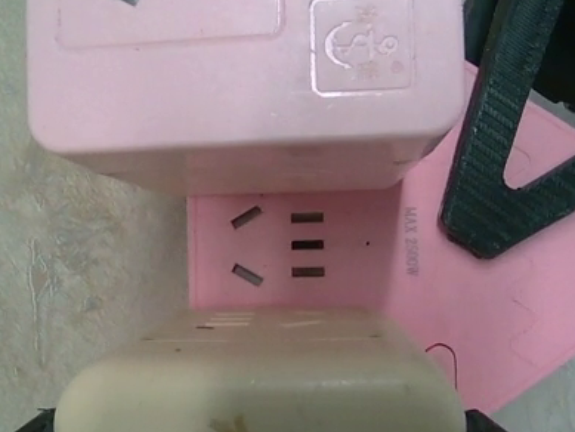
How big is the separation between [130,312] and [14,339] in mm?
31

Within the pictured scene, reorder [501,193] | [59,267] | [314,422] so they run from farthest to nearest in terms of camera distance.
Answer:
[59,267], [501,193], [314,422]

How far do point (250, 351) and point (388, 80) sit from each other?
0.04 metres

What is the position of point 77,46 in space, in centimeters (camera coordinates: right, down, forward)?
(-2.9, -2.3, 7.8)

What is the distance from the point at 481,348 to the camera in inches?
5.20

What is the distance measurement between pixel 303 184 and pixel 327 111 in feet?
0.13

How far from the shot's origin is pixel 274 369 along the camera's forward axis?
7.5 cm

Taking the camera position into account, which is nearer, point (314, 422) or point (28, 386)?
point (314, 422)

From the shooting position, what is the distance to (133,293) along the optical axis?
158mm

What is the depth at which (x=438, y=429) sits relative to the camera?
0.238 ft

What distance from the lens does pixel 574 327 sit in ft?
0.43

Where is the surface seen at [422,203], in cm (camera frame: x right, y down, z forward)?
(3.0, -0.3, 13.4)

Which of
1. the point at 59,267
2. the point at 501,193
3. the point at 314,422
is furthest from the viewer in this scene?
the point at 59,267

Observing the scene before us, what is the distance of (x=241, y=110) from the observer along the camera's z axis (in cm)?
7.7

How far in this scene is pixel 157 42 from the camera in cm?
7.8

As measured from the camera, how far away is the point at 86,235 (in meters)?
0.15

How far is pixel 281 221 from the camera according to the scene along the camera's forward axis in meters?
0.13

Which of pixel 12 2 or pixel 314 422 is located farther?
pixel 12 2

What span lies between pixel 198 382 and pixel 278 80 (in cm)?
4.1

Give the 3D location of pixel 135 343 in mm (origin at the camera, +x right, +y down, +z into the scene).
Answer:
(-23, 20, 87)

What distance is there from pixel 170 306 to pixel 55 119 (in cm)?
9.3

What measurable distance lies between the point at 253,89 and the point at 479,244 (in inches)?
2.97
